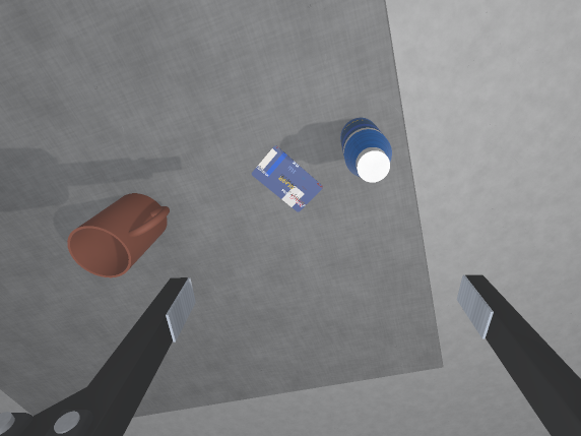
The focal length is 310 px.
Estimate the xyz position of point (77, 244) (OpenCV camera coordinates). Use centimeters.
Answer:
(-26.0, 3.3, 39.4)

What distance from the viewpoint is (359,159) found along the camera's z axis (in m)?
0.277

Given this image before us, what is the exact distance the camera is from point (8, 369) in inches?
26.45

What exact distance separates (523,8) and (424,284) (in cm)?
107.5

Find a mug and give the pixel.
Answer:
[121, 225]

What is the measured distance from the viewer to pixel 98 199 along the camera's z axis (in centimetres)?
46.3

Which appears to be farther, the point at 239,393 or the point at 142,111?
the point at 239,393

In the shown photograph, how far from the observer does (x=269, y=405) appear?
206.2 cm

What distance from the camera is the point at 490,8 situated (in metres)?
0.973

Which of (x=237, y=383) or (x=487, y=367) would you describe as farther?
(x=487, y=367)

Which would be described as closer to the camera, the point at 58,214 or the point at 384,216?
the point at 384,216

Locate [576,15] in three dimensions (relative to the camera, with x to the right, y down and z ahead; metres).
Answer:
(0.939, -0.662, 0.954)

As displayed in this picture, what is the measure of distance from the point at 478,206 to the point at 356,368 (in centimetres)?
104.3

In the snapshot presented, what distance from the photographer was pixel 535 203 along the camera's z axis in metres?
1.249

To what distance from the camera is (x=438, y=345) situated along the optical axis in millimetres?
537

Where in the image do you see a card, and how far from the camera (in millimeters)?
[286, 179], 419 millimeters

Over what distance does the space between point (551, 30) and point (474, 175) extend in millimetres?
521

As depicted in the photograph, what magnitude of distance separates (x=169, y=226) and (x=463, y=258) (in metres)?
1.390

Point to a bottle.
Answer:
(366,149)

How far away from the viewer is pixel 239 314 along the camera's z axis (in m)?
0.544
